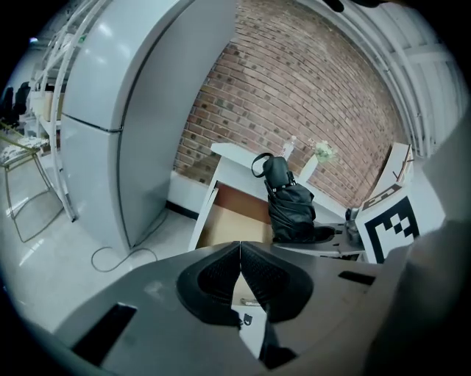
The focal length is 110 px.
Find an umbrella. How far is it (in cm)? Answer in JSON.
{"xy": [288, 203], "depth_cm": 14.5}
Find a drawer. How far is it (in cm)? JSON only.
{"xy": [228, 220], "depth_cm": 39.9}
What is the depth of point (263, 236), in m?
0.411
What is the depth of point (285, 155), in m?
0.647
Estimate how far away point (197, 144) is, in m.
0.743
